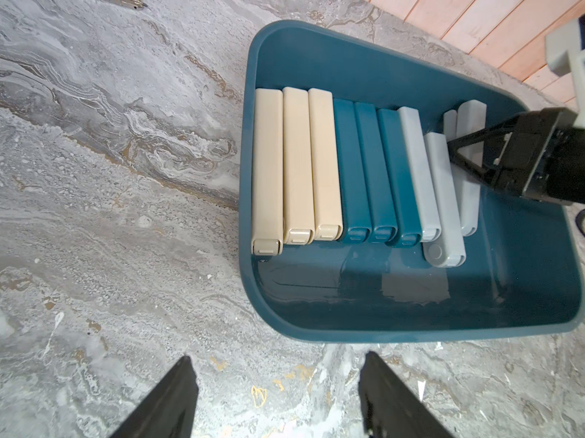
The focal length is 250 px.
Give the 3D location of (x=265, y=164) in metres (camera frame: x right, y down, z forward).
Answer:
(-0.023, -0.043, 0.207)

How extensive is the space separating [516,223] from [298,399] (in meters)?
0.310

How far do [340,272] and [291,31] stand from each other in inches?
8.15

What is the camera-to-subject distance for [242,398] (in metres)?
0.194

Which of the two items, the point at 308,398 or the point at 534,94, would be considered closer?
the point at 308,398

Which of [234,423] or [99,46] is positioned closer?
[234,423]

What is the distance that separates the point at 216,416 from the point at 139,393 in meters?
0.060

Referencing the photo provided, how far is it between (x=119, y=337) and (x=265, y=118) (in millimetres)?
199

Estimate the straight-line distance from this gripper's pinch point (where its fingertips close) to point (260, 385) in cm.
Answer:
13.3

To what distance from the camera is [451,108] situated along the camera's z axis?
295 mm

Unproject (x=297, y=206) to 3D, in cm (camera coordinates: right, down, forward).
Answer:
(0.3, -1.0, 21.4)

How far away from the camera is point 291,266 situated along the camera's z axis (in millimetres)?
233

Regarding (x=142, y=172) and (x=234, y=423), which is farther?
(x=142, y=172)

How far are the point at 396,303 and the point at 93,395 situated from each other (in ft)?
0.874

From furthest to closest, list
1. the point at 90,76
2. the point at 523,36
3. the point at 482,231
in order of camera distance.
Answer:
1. the point at 523,36
2. the point at 482,231
3. the point at 90,76

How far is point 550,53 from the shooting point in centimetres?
20.9

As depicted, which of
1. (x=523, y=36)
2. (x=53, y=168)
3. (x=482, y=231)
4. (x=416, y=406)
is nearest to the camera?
(x=416, y=406)

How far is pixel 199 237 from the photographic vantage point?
0.698 ft

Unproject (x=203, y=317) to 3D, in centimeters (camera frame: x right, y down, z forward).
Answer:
(-7.4, 7.6, 19.8)

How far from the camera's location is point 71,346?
6.50 inches

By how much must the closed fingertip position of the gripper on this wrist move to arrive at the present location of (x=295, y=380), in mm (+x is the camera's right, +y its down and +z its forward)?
(8, 79, 117)

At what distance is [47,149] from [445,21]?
562 millimetres

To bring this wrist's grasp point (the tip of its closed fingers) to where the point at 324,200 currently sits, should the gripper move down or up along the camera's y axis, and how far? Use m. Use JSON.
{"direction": "up", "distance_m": 0.067}

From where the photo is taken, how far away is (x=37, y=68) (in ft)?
0.662

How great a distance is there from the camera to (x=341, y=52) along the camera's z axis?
226 millimetres

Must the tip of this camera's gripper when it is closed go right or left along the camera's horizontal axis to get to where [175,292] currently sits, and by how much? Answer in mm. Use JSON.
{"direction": "left", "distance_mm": 91}

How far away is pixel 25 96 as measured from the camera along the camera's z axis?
19.3 cm
